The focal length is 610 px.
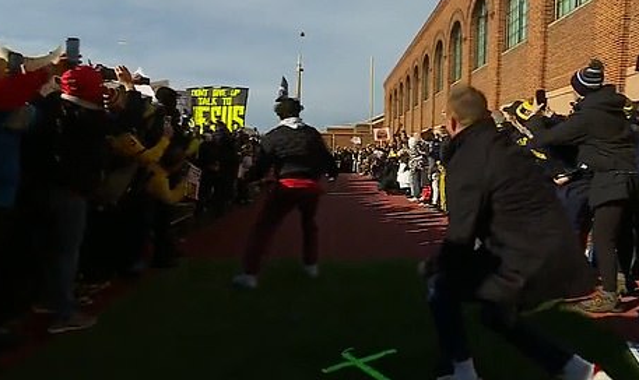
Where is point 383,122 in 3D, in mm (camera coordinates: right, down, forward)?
(7655, -8055, 73061)

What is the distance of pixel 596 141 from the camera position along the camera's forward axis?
16.2ft

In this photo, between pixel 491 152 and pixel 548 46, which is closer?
pixel 491 152

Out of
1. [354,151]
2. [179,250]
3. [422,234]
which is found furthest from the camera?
[354,151]

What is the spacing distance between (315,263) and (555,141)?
2.77 meters

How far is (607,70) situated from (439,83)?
22.8 metres

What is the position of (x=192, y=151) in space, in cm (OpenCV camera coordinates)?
(-160, -48, 776)

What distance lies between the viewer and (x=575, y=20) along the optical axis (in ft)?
53.9

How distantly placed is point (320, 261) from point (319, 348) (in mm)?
3298

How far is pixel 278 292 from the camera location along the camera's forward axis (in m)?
5.79

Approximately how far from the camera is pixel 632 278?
556 cm

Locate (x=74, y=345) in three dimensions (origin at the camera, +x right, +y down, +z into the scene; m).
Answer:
(-1.65, 1.05, 4.17)

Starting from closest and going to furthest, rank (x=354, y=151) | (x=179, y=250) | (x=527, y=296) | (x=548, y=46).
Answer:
(x=527, y=296) → (x=179, y=250) → (x=548, y=46) → (x=354, y=151)

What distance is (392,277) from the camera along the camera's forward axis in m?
6.48

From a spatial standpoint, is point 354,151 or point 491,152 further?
point 354,151

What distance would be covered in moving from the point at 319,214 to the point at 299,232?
339cm

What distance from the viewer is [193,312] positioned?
16.6 feet

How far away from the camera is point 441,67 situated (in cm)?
3652

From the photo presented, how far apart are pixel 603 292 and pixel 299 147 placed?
3.09 meters

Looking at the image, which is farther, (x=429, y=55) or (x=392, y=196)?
(x=429, y=55)

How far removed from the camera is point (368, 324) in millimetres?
4715

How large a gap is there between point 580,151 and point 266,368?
315cm

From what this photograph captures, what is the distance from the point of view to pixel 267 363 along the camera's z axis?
3.83 m
